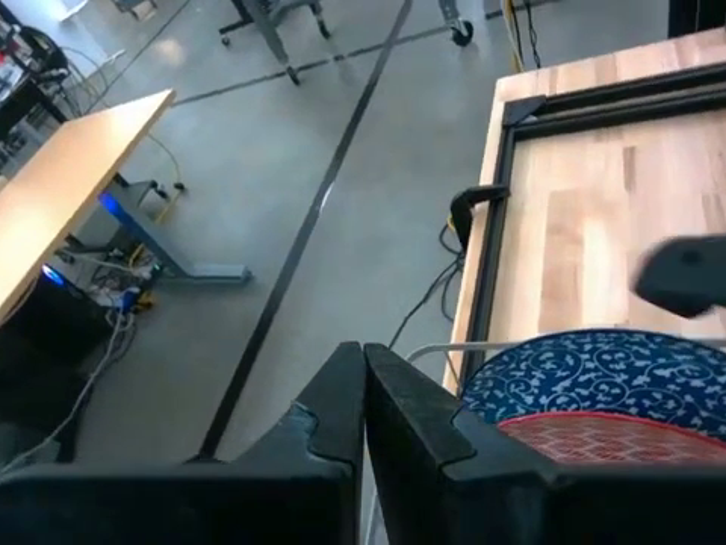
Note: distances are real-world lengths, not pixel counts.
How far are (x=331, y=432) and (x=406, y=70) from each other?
2.91m

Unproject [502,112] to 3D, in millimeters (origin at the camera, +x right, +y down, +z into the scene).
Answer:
(218, -252, 796)

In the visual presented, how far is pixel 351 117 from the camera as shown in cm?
264.9

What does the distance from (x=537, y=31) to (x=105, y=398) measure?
2.64 metres

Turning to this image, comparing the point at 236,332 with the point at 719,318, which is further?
the point at 236,332

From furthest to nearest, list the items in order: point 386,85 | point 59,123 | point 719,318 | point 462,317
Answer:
point 386,85, point 59,123, point 462,317, point 719,318

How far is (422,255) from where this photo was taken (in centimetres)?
184.6

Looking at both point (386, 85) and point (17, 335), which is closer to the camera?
point (17, 335)

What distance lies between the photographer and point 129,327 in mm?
2213

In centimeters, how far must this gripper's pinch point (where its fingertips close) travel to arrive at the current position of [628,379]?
29.7

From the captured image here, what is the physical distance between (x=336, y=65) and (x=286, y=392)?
7.338 ft

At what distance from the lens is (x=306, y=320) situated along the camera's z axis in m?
1.85

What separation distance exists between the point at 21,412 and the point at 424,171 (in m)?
1.87

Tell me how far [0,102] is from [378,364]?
261.5 centimetres

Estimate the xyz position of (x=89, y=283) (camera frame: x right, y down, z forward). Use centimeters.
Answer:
(-147.6, 6.1, 251.9)

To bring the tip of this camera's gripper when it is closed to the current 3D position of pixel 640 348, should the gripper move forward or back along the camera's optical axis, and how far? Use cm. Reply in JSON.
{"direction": "forward", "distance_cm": 21.0}

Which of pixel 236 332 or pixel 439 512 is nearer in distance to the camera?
pixel 439 512

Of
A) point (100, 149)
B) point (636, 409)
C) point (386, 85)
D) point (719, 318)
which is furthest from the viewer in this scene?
point (386, 85)

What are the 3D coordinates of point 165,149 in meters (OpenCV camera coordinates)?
(-1.355, -0.846, 3.253)

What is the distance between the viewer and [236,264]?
2.22 m

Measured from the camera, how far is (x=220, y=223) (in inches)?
97.81

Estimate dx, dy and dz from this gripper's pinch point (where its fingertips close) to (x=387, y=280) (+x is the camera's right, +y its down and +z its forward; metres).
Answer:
(0.087, 0.011, 1.718)

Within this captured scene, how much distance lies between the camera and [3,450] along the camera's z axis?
5.476 ft

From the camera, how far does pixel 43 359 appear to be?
1855 millimetres

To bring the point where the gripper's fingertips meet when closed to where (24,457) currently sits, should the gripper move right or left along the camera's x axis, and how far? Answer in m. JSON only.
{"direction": "left", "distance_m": 1.262}

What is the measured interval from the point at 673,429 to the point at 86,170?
1.78 meters

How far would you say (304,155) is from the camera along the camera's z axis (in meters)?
2.59
